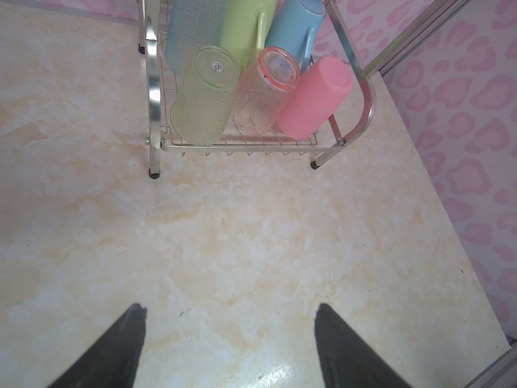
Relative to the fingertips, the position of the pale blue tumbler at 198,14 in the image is higher.
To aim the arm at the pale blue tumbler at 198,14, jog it 3 centimetres left and 15 centimetres up.
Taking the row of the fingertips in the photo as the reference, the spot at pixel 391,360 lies below it.
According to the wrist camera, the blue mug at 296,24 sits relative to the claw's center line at 15 centimetres up.
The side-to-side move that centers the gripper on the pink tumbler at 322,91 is 13 centimetres right.
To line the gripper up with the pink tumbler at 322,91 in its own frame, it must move 7 centimetres up.
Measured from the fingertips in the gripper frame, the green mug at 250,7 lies 4 centimetres right, 16 centimetres up and 32 centimetres forward.
